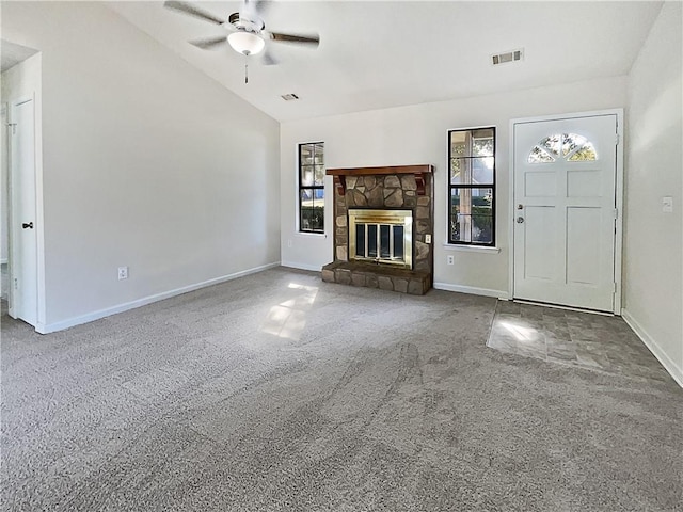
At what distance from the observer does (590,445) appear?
6.08ft

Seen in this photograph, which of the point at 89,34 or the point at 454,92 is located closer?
the point at 89,34

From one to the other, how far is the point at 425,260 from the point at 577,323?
1.92m

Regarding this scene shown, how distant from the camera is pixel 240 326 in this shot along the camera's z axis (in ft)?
11.8

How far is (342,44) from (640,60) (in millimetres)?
2709

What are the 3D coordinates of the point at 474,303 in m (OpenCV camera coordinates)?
(1.54, 0.55, 4.38)

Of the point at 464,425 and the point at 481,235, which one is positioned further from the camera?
the point at 481,235

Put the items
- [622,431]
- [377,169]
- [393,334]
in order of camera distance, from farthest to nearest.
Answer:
[377,169] > [393,334] > [622,431]

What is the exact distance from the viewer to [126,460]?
1756 mm

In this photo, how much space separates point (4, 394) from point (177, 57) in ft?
12.7

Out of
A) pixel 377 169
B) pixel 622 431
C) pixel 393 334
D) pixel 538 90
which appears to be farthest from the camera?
pixel 377 169

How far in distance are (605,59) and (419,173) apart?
2127 millimetres

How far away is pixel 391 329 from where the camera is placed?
3.52 meters

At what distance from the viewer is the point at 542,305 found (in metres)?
4.30

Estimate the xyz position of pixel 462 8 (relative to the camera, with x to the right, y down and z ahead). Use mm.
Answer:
(993, -2033, 3100)

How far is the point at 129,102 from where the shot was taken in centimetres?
402

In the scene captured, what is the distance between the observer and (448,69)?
4.04m

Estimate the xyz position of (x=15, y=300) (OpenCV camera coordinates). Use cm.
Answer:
(-328, 45, 381)

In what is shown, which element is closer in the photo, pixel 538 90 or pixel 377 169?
pixel 538 90

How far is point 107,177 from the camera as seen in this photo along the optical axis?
387 cm

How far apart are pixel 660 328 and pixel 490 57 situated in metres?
2.81

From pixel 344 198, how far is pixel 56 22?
3656 mm

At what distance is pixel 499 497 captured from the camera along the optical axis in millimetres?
1525
